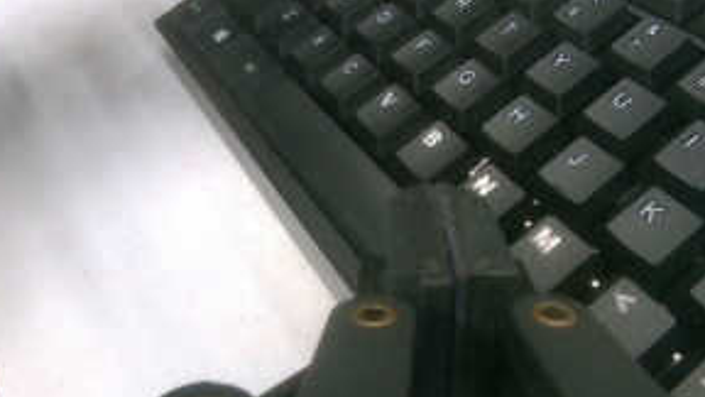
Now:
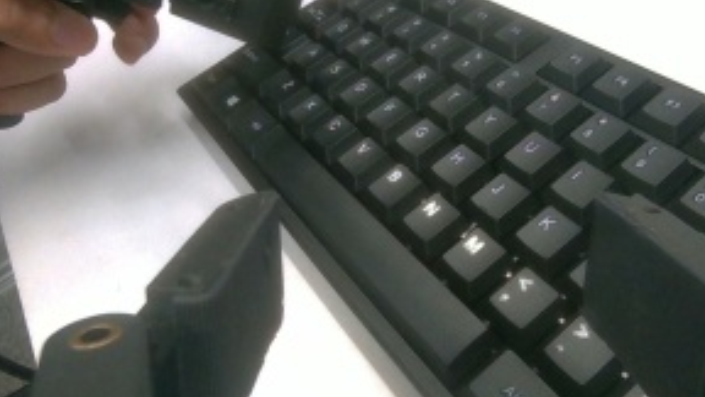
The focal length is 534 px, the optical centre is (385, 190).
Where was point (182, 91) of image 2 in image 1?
[160, 24]
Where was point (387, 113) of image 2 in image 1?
[420, 52]
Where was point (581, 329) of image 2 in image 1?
out of view
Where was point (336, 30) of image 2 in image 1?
out of view
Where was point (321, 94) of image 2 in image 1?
[333, 26]
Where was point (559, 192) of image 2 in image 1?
[665, 165]
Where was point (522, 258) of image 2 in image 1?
[616, 263]
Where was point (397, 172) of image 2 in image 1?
[436, 133]
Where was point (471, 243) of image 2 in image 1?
[542, 237]
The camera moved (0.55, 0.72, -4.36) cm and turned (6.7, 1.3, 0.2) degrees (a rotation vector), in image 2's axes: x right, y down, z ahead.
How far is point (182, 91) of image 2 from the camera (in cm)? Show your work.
In image 1: (160, 24)
Lens distortion: small
Without the rotation = (160, 24) rotated by (-6.7, -1.3, -0.2) degrees = (152, 90)
Parallax in x = 152 - 182 = -30 px
Pixels from centre = 152 - 385 = -233 px
Depth = (focal length * move right - pixels from centre * move ahead) / parallax = (534 * 0.55 - (-233) * (-4.36)) / (-30) = (293.7 - 1015.88) / (-30) = -722.18 / (-30) = 24.1 cm
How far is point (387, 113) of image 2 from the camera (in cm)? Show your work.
In image 1: (420, 52)
Lens distortion: small
Without the rotation = (420, 52) rotated by (-6.7, -1.3, -0.2) degrees = (407, 117)
Parallax in x = 407 - 387 = 20 px
Pixels from centre = 407 - 385 = 22 px
Depth = (focal length * move right - pixels from centre * move ahead) / parallax = (534 * 0.55 - 22 * (-4.36)) / 20 = (293.7 - (-95.92)) / 20 = 389.62 / 20 = 19.5 cm
